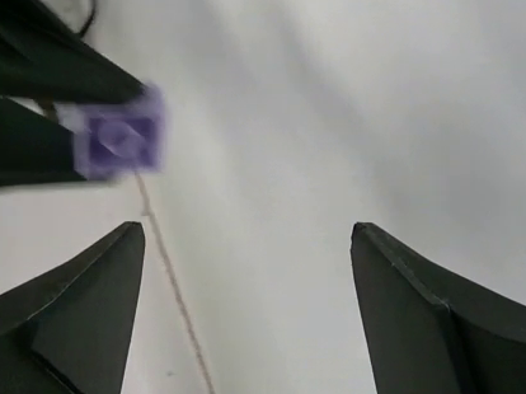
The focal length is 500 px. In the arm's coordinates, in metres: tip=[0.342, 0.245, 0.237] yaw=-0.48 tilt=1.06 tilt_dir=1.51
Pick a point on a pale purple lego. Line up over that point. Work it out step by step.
Pale purple lego: pixel (117, 139)
Spot straight below the gripper: (458, 208)
Error right in the picture ≈ -0.065 m
Error up in the picture ≈ 0.034 m
Picture right, in the arm's axes = (cos(yaw), sin(yaw)) = (cos(-0.48), sin(-0.48)) = (0.887, -0.462)
Picture up, in the arm's axes = (-sin(yaw), cos(yaw)) = (0.462, 0.887)
Move = error right · picture right + error up · picture up = -0.065 · (0.887, -0.462) + 0.034 · (0.462, 0.887) = (-0.042, 0.060) m
New position = tip + move = (0.342, 0.245) + (-0.042, 0.060) = (0.300, 0.305) m
Length of the move = √((-0.042)² + 0.060²) = 0.073 m
Lined up already (within 0.02 m)? 0.073 ≥ 0.02, so no
